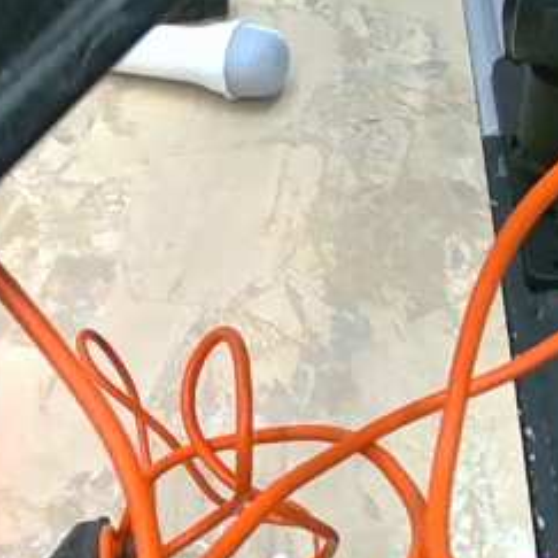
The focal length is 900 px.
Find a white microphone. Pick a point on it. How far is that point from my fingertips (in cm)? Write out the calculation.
Where the fingertips would meet: pixel (114, 552), depth ≈ 14.8 cm
White microphone: pixel (237, 58), depth ≈ 57.3 cm
Forward = object depth - fingertip depth = 57.3 - 14.8 = 42.5 cm
Right of the fingertips ≈ 5.6 cm
Down from the fingertips ≈ -24.7 cm
Distance = √(forward² + right² + down²) = √(42.5² + 5.6² + (-24.7)²) = 49.5 cm
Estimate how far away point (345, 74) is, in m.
0.604
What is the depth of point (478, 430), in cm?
41.7
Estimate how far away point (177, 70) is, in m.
0.603
